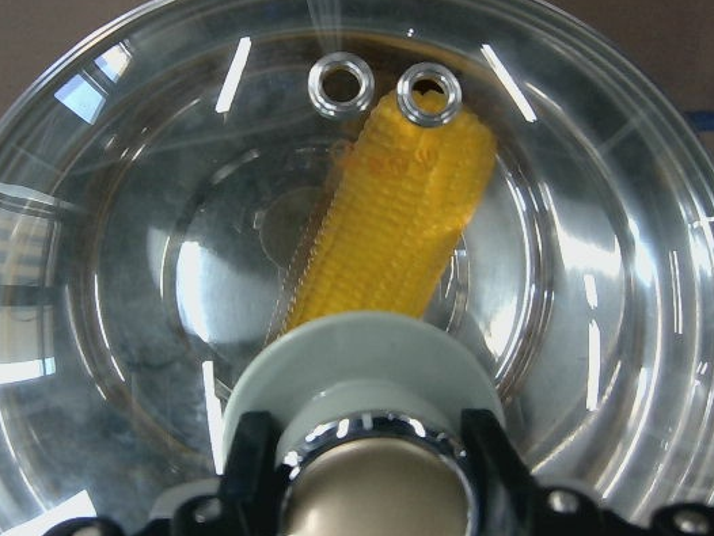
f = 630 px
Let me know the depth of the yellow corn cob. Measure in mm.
218mm
